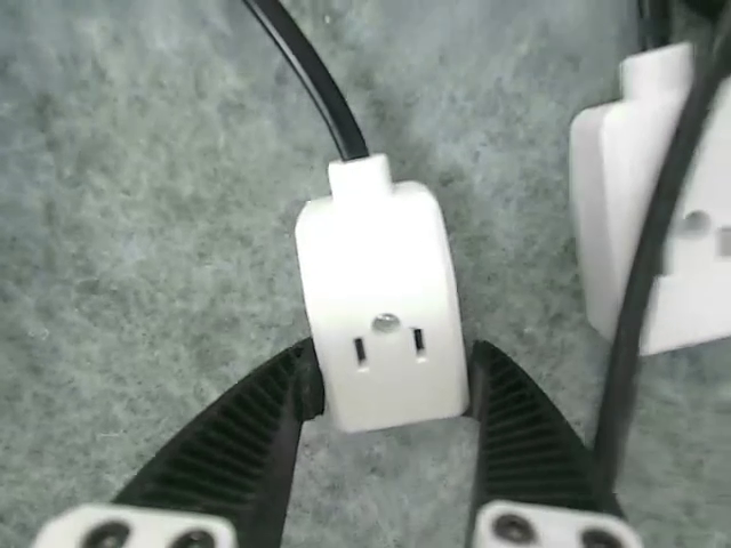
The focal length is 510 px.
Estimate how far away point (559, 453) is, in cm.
9.0
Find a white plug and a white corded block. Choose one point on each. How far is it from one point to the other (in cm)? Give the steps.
White plug: pixel (377, 271), depth ≈ 9.9 cm
White corded block: pixel (620, 139), depth ≈ 9.5 cm
Gap across the image ≈ 5.1 cm
Depth gap = 9.9 - 9.5 = 0.4 cm
Straight-line distance = √(gap across the image² + depth gap²) = √(5.1² + 0.4²) = 5.1 cm
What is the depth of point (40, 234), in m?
0.116
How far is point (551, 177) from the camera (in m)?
0.115
